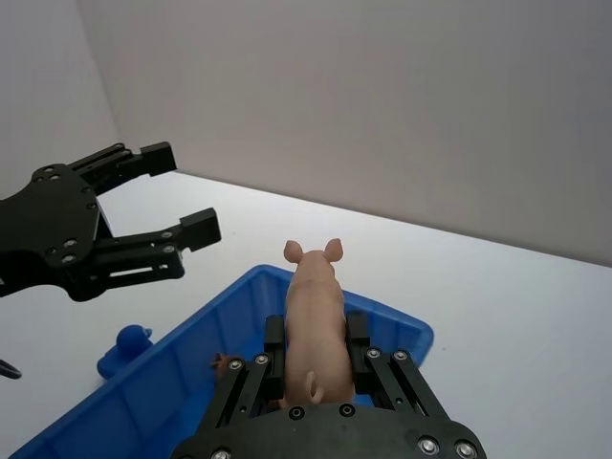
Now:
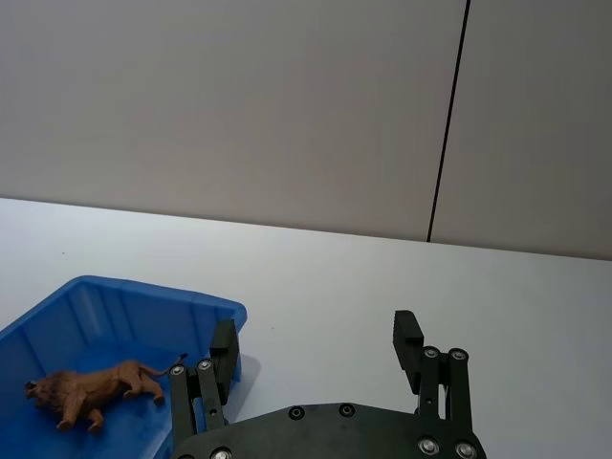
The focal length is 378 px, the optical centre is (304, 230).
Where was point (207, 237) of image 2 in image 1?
[367, 234]
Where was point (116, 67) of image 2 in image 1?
[299, 56]
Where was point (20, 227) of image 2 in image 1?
[198, 202]
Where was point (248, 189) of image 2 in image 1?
[415, 188]
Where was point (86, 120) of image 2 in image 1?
[263, 107]
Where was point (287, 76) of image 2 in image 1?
[487, 65]
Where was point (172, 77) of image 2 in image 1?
[354, 66]
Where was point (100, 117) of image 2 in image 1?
[277, 104]
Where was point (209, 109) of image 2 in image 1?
[388, 100]
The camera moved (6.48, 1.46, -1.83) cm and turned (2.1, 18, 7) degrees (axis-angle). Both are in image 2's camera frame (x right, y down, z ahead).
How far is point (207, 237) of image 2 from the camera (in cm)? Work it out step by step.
Same point in image 1: (367, 234)
Lens distortion: small
Without the rotation = (367, 234) rotated by (-2.1, -18, -7) degrees = (248, 248)
Disparity in x = 248 - 207 = 41 px
Pixels from centre = 248 - 304 = -56 px
Depth = (focal length * move right - pixels from centre * move ahead) / disparity = (378 * 6.48 - (-56) * (-1.83)) / 41 = (2449.44 - 102.48) / 41 = 2346.96 / 41 = 57.2 cm
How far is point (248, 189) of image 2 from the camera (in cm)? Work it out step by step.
Same point in image 1: (415, 188)
Lens distortion: small
Without the rotation = (415, 188) rotated by (-2.1, -18, -7) degrees = (289, 198)
Disparity in x = 289 - 248 = 41 px
Pixels from centre = 289 - 304 = -15 px
Depth = (focal length * move right - pixels from centre * move ahead) / disparity = (378 * 6.48 - (-15) * (-1.83)) / 41 = (2449.44 - 27.45) / 41 = 2421.99 / 41 = 59.1 cm
